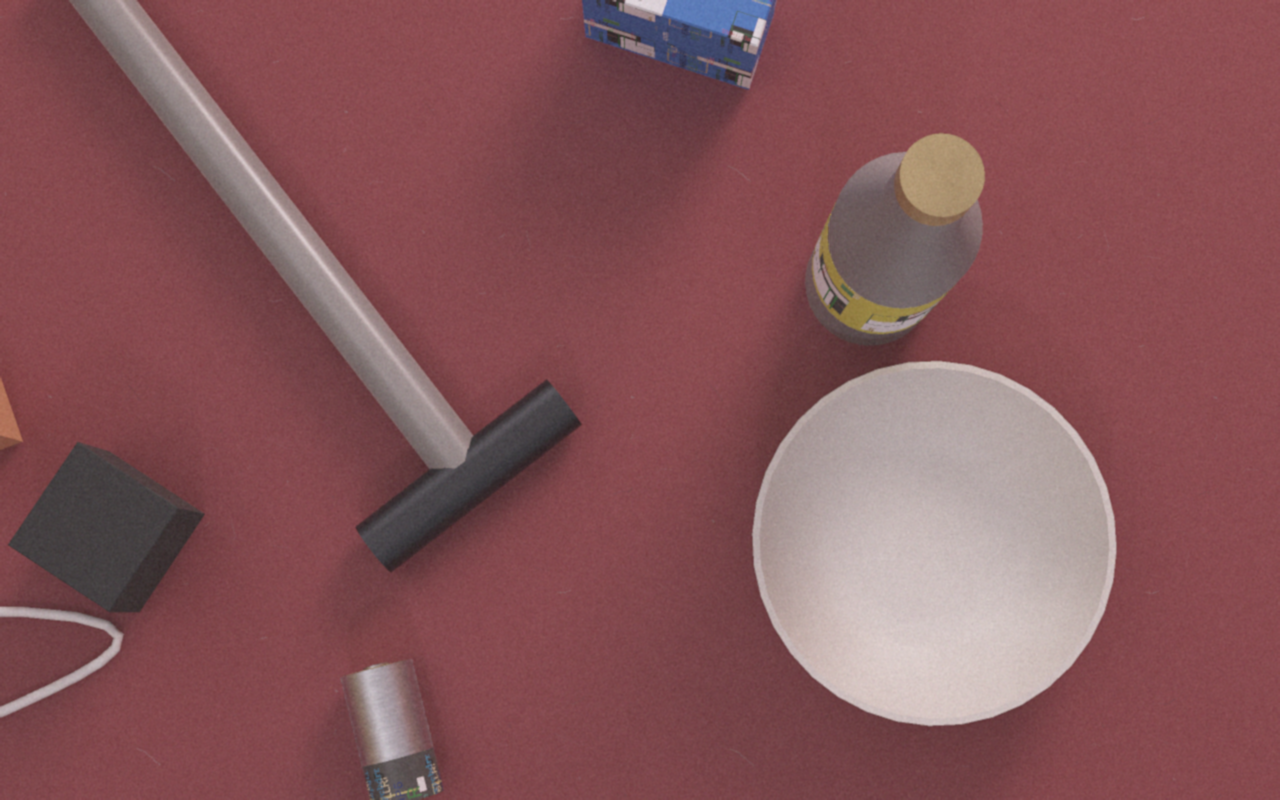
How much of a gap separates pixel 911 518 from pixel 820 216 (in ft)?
0.48

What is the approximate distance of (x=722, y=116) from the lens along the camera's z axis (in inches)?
37.34

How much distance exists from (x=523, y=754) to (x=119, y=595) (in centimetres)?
19.5

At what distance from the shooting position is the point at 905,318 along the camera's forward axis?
85.3 centimetres

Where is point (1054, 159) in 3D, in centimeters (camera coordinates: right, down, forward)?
(19.5, -11.3, 94.6)

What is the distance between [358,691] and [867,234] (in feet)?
1.01

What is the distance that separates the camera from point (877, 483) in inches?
36.45

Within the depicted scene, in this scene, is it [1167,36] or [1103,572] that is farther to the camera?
[1167,36]

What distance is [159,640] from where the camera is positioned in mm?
923

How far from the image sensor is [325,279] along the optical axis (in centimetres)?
91.5

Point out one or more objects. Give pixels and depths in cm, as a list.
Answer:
- cube [106,529]: 87.4 cm
- bottle [897,240]: 76.3 cm

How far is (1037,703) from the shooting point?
919 mm

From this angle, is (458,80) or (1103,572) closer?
(1103,572)

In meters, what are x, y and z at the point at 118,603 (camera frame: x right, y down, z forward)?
(-0.228, 0.089, 0.877)

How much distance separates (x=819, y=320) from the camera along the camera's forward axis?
93.6 centimetres

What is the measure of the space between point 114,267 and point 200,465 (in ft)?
0.34

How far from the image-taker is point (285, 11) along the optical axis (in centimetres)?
95.4
